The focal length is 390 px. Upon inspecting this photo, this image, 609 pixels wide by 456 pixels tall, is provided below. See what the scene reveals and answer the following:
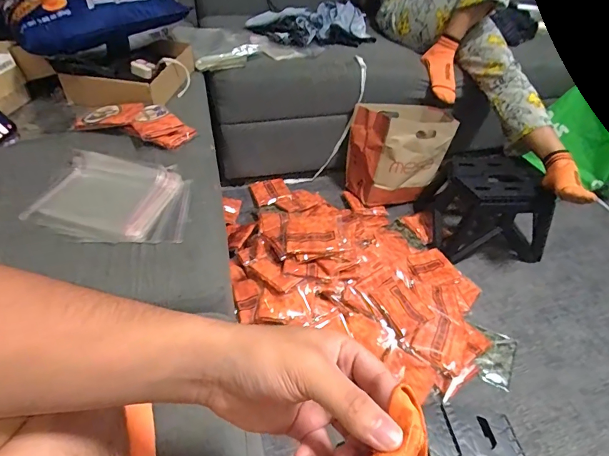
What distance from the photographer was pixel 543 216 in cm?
109.2

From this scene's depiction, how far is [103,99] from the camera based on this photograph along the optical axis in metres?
0.842

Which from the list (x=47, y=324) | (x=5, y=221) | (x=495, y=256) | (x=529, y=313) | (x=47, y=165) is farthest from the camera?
(x=495, y=256)

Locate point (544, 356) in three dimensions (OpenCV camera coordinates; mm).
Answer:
(596, 320, 960)

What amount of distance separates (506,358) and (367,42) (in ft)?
3.446

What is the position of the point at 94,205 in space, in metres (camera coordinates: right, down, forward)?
(-0.349, -0.037, 0.645)

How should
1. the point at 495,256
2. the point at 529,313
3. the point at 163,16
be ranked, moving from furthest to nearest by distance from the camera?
the point at 495,256 > the point at 529,313 > the point at 163,16

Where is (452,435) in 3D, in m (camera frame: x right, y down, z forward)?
(0.232, 0.324, 0.606)

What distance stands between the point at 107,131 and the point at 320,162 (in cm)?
72.8

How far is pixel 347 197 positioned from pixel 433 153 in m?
0.298

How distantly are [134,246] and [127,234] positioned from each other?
0.024 metres

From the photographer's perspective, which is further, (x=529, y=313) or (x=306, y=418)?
(x=529, y=313)

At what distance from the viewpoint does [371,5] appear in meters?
1.384

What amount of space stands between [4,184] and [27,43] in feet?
1.147

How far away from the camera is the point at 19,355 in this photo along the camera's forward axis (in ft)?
0.750

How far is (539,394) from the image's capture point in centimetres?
88.7

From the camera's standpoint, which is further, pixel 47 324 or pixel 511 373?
pixel 511 373

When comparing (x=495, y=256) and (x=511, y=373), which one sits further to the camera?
(x=495, y=256)

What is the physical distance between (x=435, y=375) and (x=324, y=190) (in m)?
0.765

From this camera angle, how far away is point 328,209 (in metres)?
1.228

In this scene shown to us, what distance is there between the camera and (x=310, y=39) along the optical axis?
121.2 cm

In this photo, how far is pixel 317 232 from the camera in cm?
94.5

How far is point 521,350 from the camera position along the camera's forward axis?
968mm
